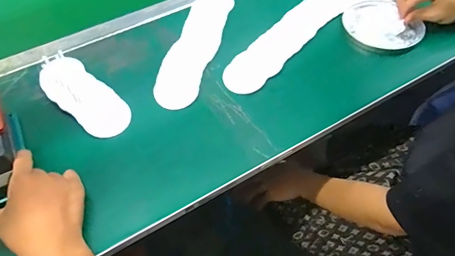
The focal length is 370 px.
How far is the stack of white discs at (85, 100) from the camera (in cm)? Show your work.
Endpoints: (42, 58), (124, 130)
Physical span ≈ 15.9 cm
Span in the image = √((124 − 42)² + (130 − 58)²) = 109 px
Depth = focal length × physical span ÷ span in the image = 370 × 15.9 ÷ 109 = 54.0 cm
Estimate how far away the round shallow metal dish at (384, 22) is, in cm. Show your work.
Endpoints: (342, 24), (425, 24)
Physical span ≈ 13.9 cm
Span in the image = 425 − 342 = 83 px
Depth = focal length × physical span ÷ span in the image = 370 × 13.9 ÷ 83 = 62.0 cm
